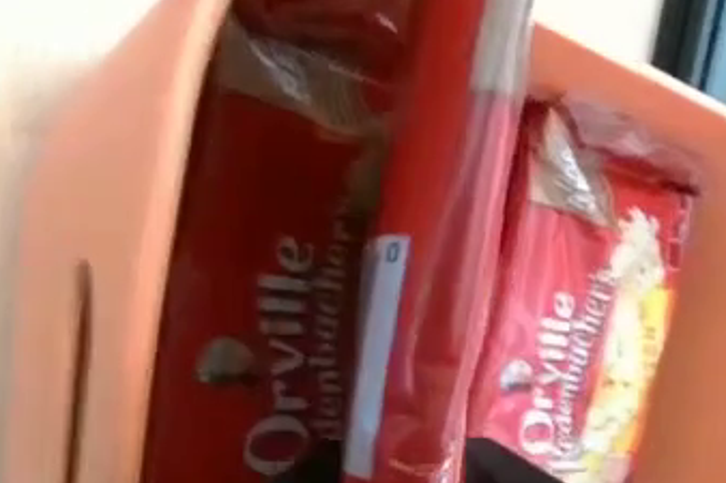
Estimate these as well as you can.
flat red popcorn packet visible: yes
